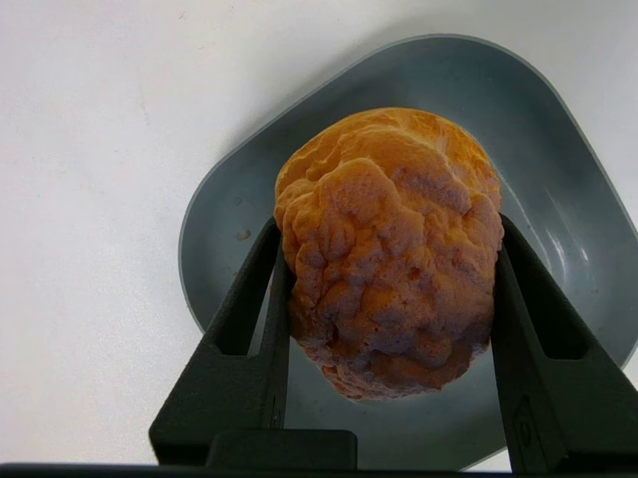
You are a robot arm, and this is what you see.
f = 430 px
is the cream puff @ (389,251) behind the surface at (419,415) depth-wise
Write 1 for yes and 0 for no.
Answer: 0
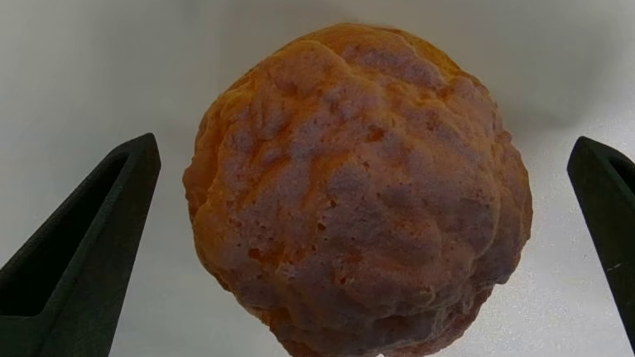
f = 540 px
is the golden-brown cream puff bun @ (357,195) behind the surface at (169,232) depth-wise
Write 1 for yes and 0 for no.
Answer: 0
